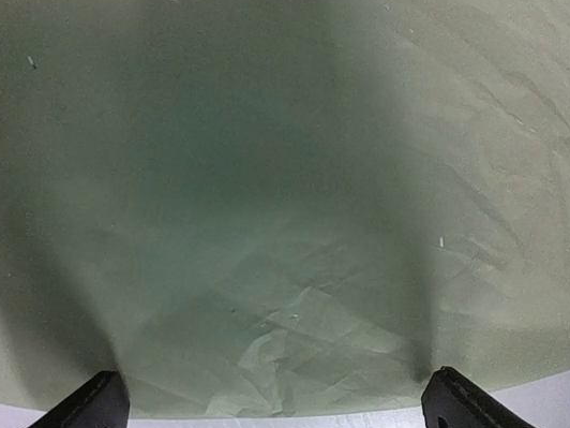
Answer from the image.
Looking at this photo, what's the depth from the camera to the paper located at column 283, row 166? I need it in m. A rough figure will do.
About 0.09 m

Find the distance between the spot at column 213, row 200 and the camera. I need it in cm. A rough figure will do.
About 9 cm

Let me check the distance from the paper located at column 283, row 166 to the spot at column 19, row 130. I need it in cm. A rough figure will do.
About 7 cm

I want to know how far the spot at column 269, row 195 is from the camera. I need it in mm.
About 90 mm

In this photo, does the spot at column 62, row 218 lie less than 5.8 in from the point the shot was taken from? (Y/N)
Y

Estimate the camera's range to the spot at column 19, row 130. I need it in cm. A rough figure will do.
About 8 cm

